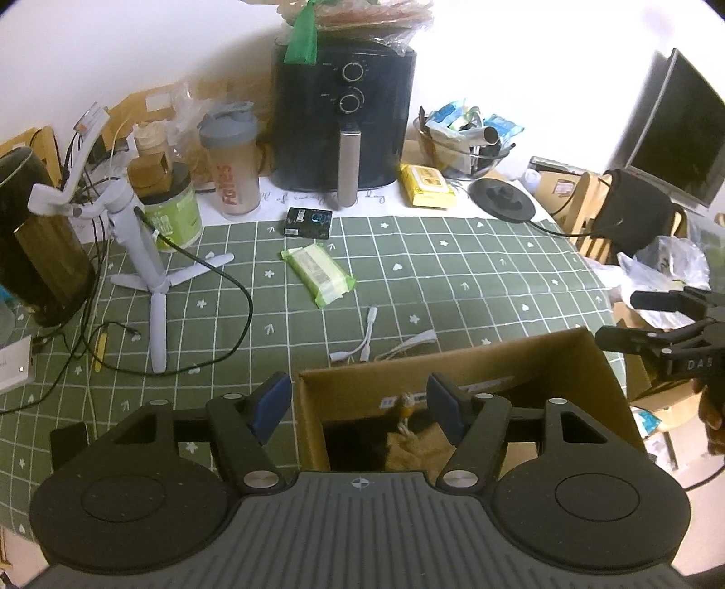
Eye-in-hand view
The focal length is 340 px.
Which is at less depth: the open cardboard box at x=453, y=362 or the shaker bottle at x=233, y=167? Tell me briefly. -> That would be the open cardboard box.
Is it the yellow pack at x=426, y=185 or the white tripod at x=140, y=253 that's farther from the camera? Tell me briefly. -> The yellow pack is further.
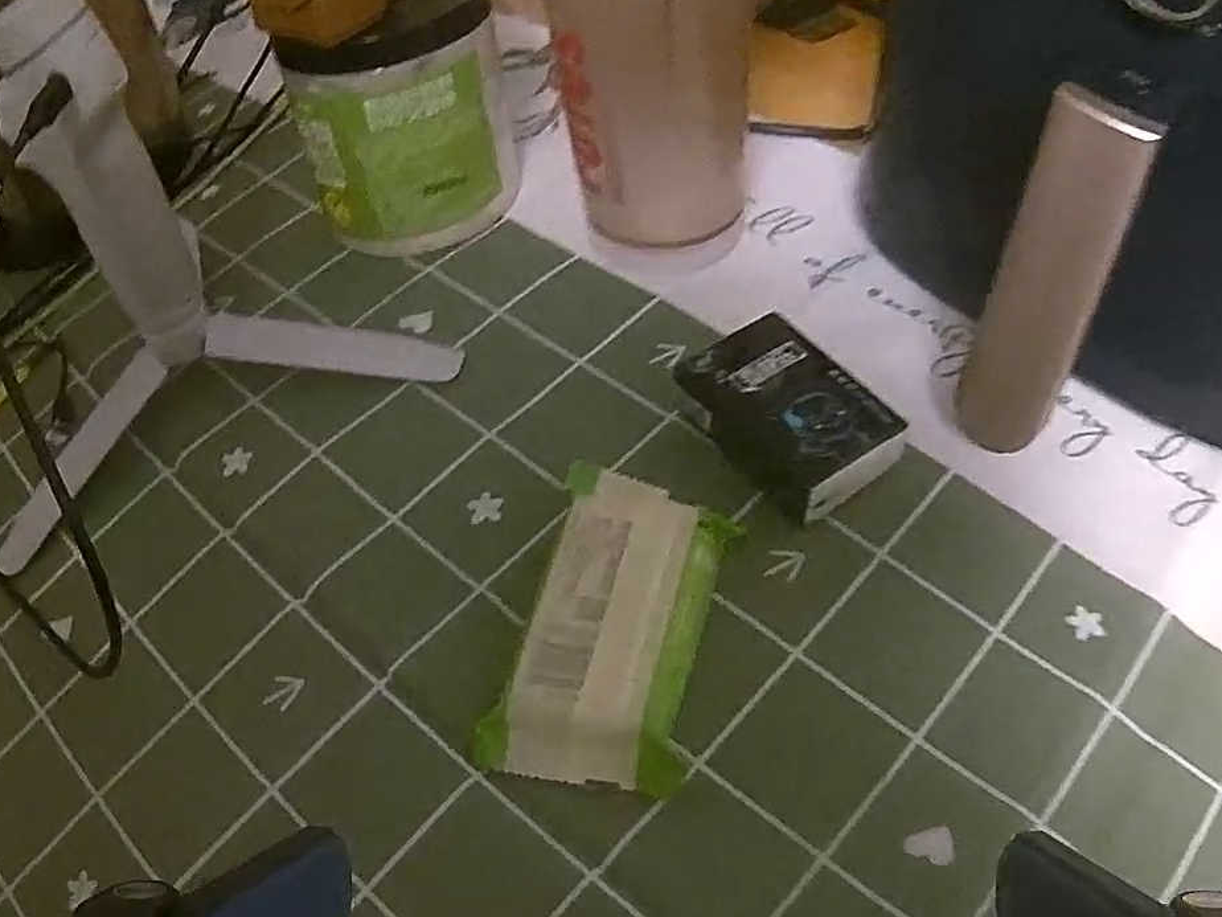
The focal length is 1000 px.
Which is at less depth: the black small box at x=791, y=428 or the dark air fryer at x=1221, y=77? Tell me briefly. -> That would be the dark air fryer.
